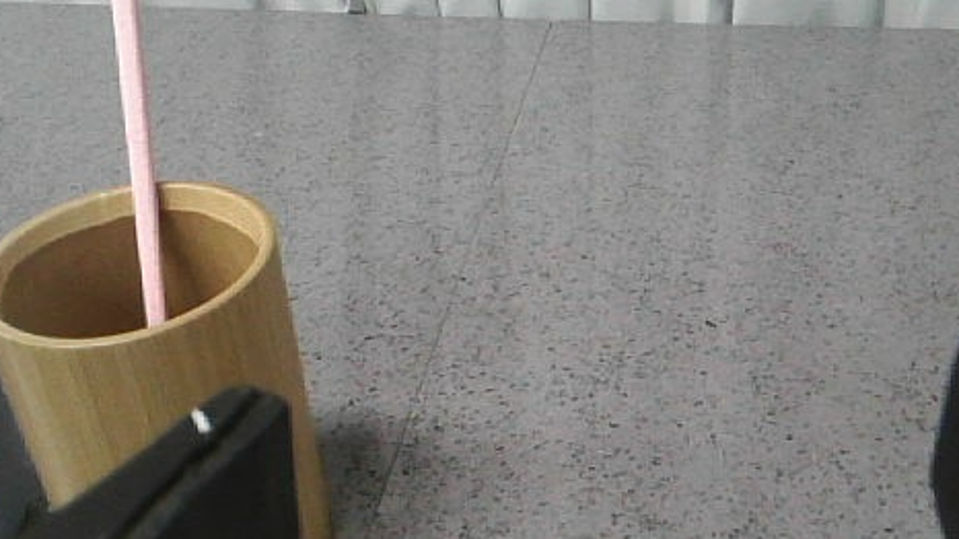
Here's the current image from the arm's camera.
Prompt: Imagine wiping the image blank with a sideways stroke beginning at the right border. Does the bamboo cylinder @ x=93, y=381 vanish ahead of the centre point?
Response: no

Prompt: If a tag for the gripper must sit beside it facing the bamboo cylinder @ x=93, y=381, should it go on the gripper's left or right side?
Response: left

